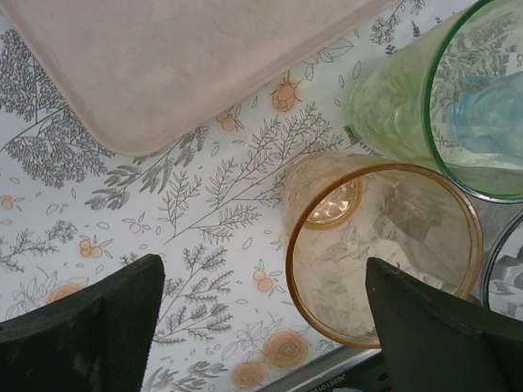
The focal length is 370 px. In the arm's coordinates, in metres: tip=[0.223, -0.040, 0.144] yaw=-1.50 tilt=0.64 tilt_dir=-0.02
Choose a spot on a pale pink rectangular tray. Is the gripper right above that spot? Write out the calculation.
Pale pink rectangular tray: at (146, 65)
Going straight down, the gripper lands at: (253, 200)
Gap right in the image ≈ -0.072 m
Gap up in the image ≈ 0.097 m
Image right, in the arm's axes = (cos(yaw), sin(yaw)) = (cos(-1.50), sin(-1.50)) = (0.071, -0.997)
Image up, in the arm's axes = (-sin(yaw), cos(yaw)) = (0.997, 0.071)
Move = gap right × image right + gap up × image up = -0.072 × (0.071, -0.997) + 0.097 × (0.997, 0.071) = (0.092, 0.079) m
Target = tip + move = (0.223, -0.040) + (0.092, 0.079) = (0.315, 0.039) m
Length of the move = √(0.092² + 0.079²) = 0.121 m
Lined up (within 0.02 m)? 0.121 ≥ 0.02, so no
